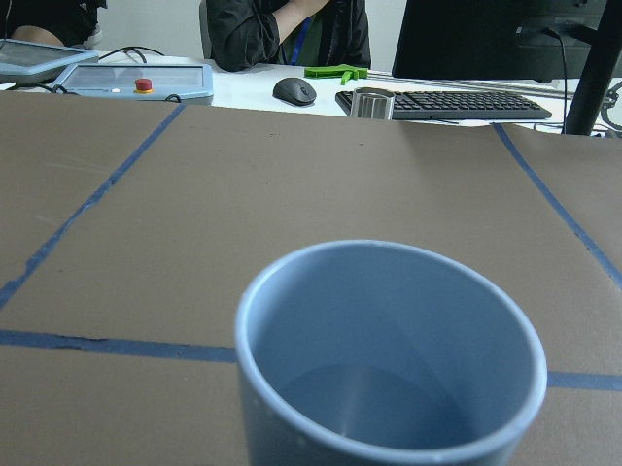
Input: Is pixel column 509, row 117 further away from the camera than pixel column 530, row 180? Return a boolean.
Output: true
Input: What's the distance from my viewpoint to pixel column 444, row 72? Roughly is fine. Write numbers in words.
Output: six hundred thirty-five millimetres
Input: Need to know the nearer one: pixel column 219, row 83 or pixel column 500, row 187.
Output: pixel column 500, row 187
